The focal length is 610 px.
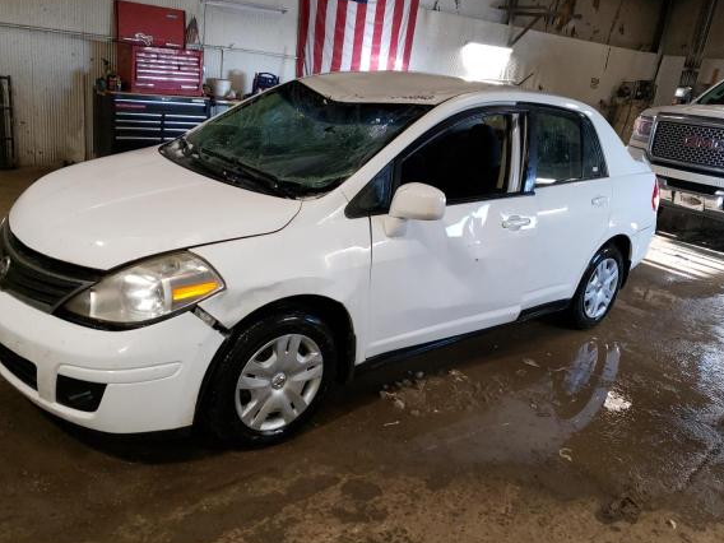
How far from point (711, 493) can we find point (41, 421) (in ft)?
9.51

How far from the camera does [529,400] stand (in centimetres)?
328

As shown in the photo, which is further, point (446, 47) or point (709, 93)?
point (446, 47)

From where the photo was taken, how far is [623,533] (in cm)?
240

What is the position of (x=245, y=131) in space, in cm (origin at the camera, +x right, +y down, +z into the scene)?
(-61, -72, 316)

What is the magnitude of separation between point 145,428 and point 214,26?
668cm

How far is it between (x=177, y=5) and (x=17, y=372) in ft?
20.6

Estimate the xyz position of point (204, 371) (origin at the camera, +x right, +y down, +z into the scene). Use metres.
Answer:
(-0.57, 0.36, 2.19)

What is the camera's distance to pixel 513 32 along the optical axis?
1161 centimetres

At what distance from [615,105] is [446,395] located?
43.7ft

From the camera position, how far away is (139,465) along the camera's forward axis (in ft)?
7.77

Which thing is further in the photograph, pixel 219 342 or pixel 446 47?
pixel 446 47

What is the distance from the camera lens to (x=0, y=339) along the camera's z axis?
2158 mm

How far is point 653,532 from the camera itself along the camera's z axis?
2429 mm

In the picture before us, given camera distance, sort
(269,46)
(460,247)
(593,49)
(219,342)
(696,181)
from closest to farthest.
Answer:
(219,342) < (460,247) < (696,181) < (269,46) < (593,49)

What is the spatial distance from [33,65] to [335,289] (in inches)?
236

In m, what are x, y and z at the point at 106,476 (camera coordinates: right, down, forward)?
(-0.96, 0.77, 2.28)

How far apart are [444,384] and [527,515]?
3.18 ft

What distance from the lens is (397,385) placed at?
321cm

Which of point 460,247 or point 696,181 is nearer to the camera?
point 460,247

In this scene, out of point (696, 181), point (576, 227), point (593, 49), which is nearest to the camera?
point (576, 227)

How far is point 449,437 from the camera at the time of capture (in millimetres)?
2839

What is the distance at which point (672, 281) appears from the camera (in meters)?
5.67
